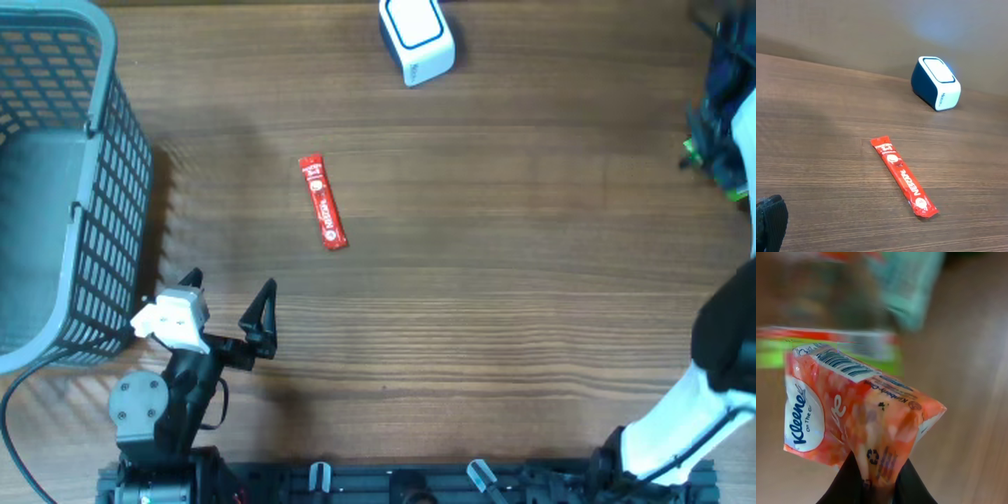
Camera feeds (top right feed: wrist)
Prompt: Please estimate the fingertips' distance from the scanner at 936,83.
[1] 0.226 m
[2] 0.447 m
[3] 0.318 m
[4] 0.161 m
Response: [2] 0.447 m

